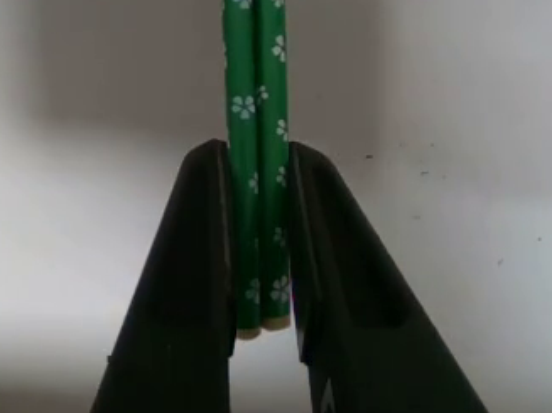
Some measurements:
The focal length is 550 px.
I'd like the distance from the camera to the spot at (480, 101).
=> about 149 millimeters
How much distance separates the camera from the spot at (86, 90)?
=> about 142 millimeters
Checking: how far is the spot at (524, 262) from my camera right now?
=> about 167 millimeters
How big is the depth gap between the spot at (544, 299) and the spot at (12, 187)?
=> about 23 millimeters
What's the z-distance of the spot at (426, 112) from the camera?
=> about 149 millimeters
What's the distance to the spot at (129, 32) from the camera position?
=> about 137 millimeters
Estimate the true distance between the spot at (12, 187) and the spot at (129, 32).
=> about 55 millimeters
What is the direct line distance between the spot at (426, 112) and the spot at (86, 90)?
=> about 91 millimeters
